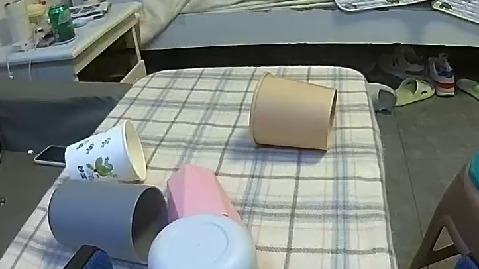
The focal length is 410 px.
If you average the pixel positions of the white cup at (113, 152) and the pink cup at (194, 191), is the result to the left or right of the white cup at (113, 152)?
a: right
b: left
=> a: right
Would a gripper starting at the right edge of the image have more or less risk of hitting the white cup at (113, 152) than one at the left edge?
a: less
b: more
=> a: less
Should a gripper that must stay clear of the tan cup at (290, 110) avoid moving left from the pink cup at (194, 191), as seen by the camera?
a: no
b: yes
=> a: no
